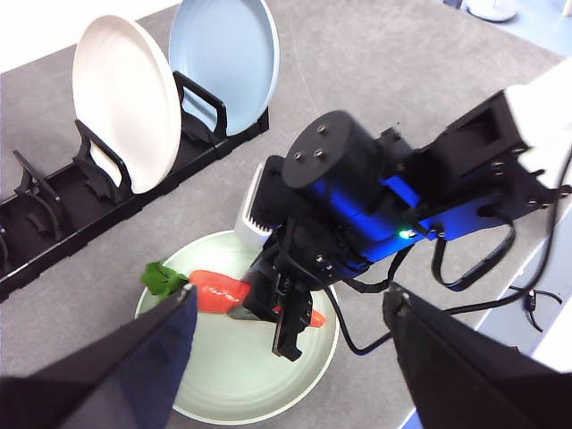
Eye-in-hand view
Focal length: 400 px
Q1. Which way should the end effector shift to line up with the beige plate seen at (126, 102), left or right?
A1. left

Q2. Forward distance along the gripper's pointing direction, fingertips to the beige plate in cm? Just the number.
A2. 38.6

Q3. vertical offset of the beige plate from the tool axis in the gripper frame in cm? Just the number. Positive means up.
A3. 2.8

